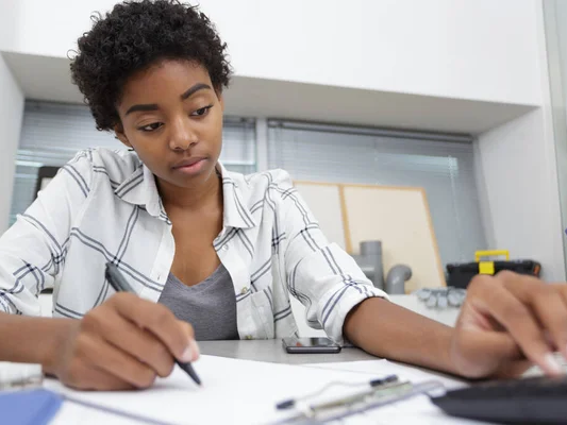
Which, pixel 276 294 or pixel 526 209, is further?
pixel 526 209

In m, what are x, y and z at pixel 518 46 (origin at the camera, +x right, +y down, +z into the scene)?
(1.07, -0.76, 2.14)

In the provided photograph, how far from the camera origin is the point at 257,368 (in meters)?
0.49

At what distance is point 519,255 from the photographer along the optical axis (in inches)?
85.4

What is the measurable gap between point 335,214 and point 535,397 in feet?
5.88

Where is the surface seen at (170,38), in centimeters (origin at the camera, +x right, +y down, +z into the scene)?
(-19, -30, 79)

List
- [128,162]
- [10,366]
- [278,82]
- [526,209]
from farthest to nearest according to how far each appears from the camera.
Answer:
[526,209], [278,82], [128,162], [10,366]

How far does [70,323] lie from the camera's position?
460mm

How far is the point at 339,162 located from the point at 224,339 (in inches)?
56.9

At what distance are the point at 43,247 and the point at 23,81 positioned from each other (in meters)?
1.26

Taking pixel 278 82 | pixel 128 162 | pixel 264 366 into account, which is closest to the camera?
pixel 264 366

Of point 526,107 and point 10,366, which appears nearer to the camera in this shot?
point 10,366

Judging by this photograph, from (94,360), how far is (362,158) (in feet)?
6.44

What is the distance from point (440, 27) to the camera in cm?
207

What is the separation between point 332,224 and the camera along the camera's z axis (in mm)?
2041

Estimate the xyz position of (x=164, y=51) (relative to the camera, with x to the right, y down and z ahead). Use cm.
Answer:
(-20, -28, 79)

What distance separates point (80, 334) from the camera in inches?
16.4

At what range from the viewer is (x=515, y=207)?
2.19m

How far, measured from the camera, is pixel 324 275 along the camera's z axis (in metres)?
0.80

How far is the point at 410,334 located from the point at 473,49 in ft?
6.17

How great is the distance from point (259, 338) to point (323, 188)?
49.3 inches

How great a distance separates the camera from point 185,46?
0.81m

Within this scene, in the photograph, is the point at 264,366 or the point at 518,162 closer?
the point at 264,366
